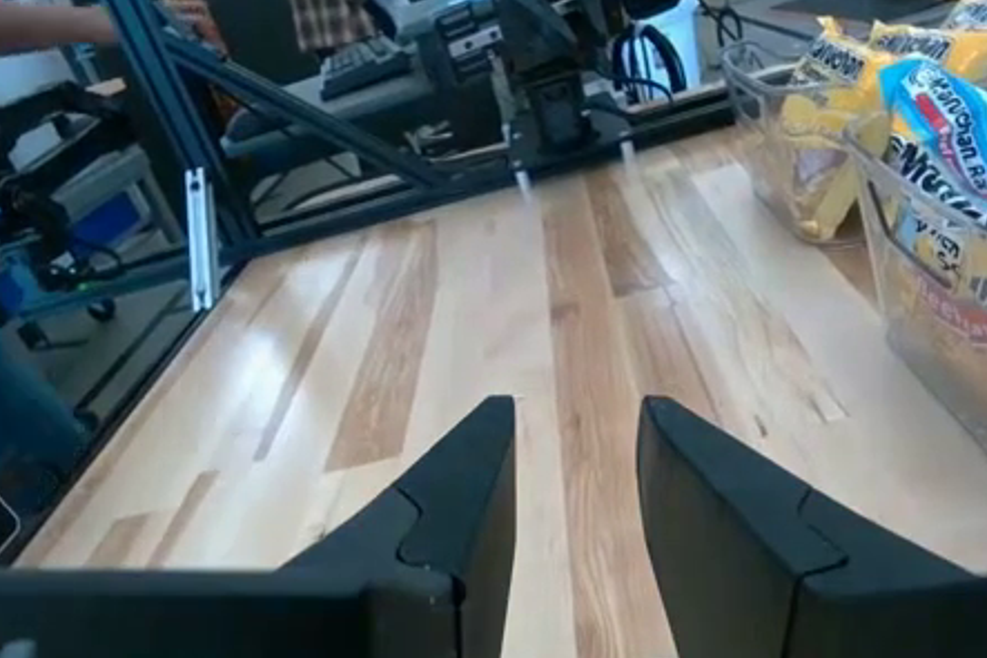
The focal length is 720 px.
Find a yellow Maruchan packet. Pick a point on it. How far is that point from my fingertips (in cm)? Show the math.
Where the fingertips would meet: at (580, 429), depth ≈ 10.9 cm
Yellow Maruchan packet: at (829, 99), depth ≈ 42.5 cm
Forward = object depth - fingertip depth = 42.5 - 10.9 = 31.6 cm
Right of the fingertips ≈ 17.9 cm
Down from the fingertips ≈ -14.1 cm
Total distance = √(forward² + right² + down²) = √(31.6² + 17.9² + (-14.1)²) = 39.0 cm
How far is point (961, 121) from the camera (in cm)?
29.7
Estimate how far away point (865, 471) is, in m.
0.282
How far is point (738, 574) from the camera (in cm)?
6.8
